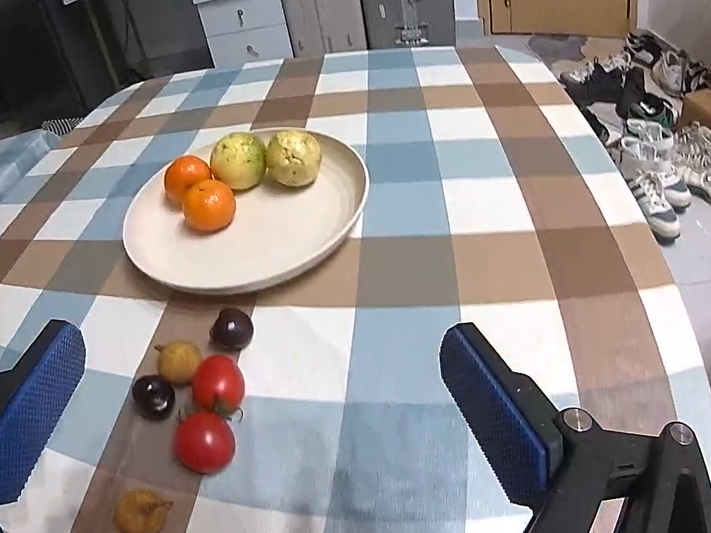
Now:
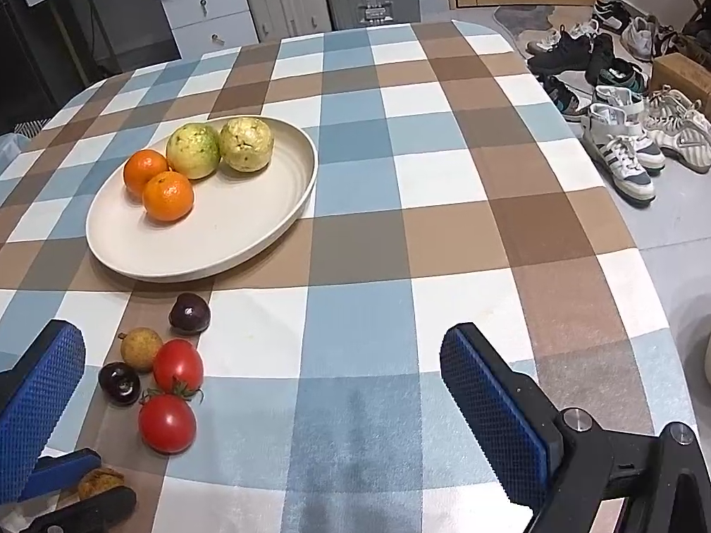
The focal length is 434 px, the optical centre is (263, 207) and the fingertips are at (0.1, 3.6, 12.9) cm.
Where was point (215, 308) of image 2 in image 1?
[258, 324]
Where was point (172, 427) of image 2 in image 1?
[211, 446]
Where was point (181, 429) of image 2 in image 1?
[220, 449]
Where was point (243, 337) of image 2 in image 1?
[287, 356]
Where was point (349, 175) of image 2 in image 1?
[396, 197]
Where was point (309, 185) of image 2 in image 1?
[360, 204]
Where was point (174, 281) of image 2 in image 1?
[215, 294]
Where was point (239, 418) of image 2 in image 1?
[280, 440]
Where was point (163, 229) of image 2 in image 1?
[202, 239]
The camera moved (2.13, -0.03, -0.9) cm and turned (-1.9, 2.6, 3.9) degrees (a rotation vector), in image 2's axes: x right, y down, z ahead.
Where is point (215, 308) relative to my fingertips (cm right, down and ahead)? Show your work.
In image 1: (258, 324)
Lens distortion: small
With the camera's turn undone = (258, 324) rotated by (1.9, -2.6, -3.9) degrees = (246, 310)
Shift in x = 246 - 215 = 31 px
Pixels from centre = 246 - 263 = -17 px
Depth = (focal length · move right - pixels from centre · move ahead) / shift = (434 · 2.13 - (-17) · (-0.9)) / 31 = (924.42 - 15.3) / 31 = 909.12 / 31 = 29.3 cm
Right of the camera = (x - centre x) · depth / focal length = (215 - 263) · 29.3 / 434 = -3.2 cm
Down from the camera = (y - centre y) · depth / focal length = (308 - 207) · 29.3 / 434 = 6.8 cm
From the fingertips = (right, down, depth) - fingertips = (-3.2, 6.8, 29.3) - (0.1, 3.6, 12.9) = (-3.3, 3.2, 16.4) cm
Between the fingers? no
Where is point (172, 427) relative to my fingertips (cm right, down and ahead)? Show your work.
In image 1: (211, 446)
Lens distortion: too large to triangulate
Depth ≈ 20.3 cm
Right of the camera ≈ -4.7 cm
Down from the camera ≈ 11.5 cm
From the fingertips = (right, down, depth) - fingertips = (-4.7, 11.5, 20.3) - (0.1, 3.6, 12.9) = (-4.8, 7.9, 7.4) cm
Between the fingers? no
